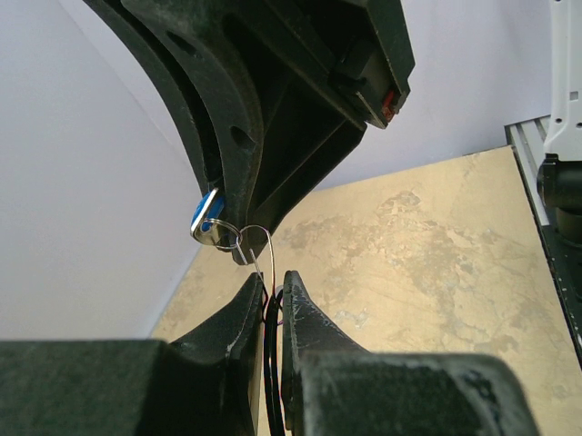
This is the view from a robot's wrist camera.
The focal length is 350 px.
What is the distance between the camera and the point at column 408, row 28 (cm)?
58.3 centimetres.
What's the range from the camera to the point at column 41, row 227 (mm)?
625 millimetres.
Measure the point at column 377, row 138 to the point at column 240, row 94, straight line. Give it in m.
0.703 metres.
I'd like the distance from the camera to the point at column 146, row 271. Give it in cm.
79.0 centimetres.
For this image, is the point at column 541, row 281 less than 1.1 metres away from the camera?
Yes.
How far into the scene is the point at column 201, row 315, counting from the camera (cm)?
70.1 centimetres.
